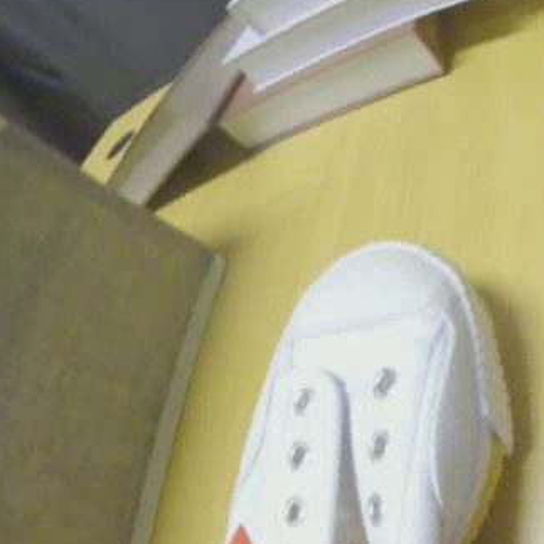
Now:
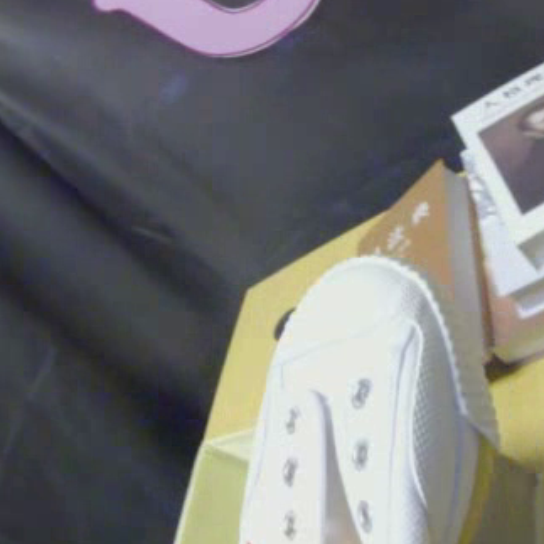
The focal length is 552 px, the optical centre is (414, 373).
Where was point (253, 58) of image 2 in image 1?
out of view
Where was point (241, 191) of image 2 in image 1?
[121, 34]
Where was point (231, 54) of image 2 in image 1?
out of view
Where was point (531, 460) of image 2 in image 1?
[228, 253]
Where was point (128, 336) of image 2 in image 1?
out of view
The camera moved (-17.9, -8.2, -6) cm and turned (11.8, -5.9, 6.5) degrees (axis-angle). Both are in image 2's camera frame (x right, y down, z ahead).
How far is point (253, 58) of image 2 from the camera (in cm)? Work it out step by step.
In image 1: out of view, so can't triangulate
Estimated depth ~ 66.1 cm
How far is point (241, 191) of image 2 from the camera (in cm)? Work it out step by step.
In image 1: (121, 34)
Lens distortion: too large to triangulate
Estimated depth ~ 88.4 cm
